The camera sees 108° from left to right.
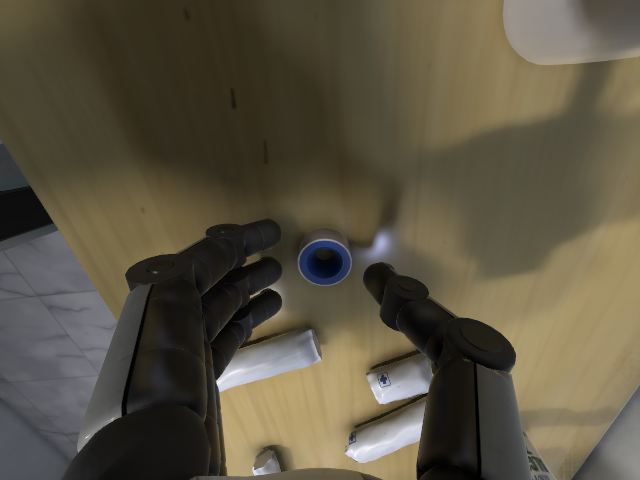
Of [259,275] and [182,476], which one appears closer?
[182,476]

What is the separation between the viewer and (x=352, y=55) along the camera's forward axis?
0.111 meters

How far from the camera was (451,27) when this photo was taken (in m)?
0.106

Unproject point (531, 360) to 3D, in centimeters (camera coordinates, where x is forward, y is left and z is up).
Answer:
(19.8, -18.1, -10.3)

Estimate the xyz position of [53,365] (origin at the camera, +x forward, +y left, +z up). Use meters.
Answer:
(1.393, 1.599, -0.753)

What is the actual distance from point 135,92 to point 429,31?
146mm

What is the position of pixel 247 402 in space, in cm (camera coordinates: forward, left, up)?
(22.6, 7.1, -15.8)

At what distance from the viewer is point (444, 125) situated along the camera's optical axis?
0.404ft

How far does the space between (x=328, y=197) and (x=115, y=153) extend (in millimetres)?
122

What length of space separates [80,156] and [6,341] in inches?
83.02

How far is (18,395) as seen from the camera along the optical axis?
1519 mm

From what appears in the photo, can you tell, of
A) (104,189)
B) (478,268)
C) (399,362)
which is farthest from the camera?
(399,362)

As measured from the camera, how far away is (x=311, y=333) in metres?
0.171

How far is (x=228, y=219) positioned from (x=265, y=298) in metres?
0.055

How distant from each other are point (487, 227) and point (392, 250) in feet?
0.198

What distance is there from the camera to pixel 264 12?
0.342ft

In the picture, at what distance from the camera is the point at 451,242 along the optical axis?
0.498ft

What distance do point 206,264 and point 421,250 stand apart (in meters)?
0.130

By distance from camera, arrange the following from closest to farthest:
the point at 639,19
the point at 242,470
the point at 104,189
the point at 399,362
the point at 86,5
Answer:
the point at 639,19 → the point at 86,5 → the point at 104,189 → the point at 399,362 → the point at 242,470

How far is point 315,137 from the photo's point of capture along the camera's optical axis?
0.413 ft

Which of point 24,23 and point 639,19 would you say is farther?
point 24,23

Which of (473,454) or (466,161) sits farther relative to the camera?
(466,161)

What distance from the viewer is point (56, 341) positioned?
1308 mm
